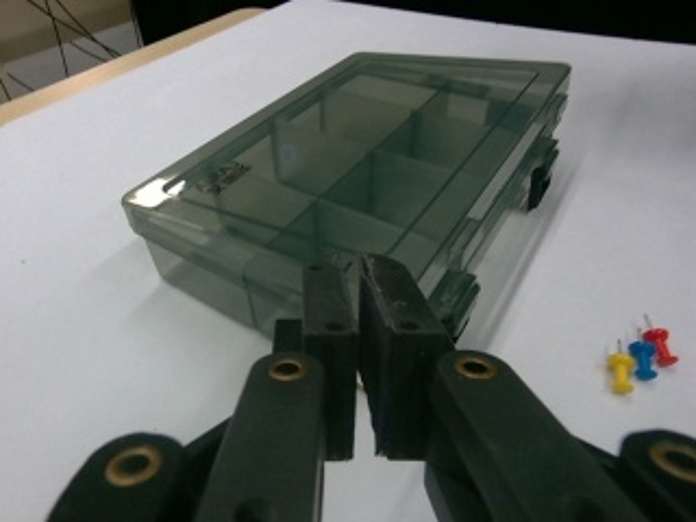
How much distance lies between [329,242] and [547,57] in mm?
340

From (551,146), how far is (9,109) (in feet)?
1.496

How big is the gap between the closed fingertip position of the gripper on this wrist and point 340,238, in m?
0.088

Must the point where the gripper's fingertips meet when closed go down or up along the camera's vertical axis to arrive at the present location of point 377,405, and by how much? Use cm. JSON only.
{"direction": "down", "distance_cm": 1.7}

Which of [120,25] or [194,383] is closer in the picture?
[194,383]

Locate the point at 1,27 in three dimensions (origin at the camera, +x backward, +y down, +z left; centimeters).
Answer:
(-131.6, -69.4, 102.9)

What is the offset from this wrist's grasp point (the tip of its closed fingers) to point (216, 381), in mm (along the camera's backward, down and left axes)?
(-68, 40, 53)

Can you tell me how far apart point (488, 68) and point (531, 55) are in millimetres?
195

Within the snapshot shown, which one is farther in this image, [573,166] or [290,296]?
[573,166]

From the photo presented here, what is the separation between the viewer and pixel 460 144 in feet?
0.847

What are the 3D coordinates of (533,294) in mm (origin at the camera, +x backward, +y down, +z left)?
(-218, 15, -83)

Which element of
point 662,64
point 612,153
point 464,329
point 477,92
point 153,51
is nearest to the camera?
point 464,329

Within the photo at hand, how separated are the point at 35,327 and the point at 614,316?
9.95 inches

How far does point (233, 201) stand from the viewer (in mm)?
217

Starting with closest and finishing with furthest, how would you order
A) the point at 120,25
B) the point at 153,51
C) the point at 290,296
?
the point at 290,296 < the point at 153,51 < the point at 120,25

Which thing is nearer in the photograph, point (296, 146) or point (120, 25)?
point (296, 146)

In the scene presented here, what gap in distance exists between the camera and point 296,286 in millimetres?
161

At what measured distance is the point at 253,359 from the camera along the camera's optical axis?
0.622ft

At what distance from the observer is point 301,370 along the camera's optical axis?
6.8 cm

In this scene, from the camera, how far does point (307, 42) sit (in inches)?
18.39

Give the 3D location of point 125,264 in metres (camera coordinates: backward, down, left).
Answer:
(-0.231, 0.002, 0.113)

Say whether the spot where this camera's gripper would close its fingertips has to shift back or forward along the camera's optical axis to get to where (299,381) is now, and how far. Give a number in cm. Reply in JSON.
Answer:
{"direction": "back", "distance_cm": 4.8}

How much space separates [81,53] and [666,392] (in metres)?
2.026

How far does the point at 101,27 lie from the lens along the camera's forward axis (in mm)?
1541

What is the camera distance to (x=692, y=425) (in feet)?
0.569

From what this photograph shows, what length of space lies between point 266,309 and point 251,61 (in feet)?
1.076

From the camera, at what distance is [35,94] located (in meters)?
0.437
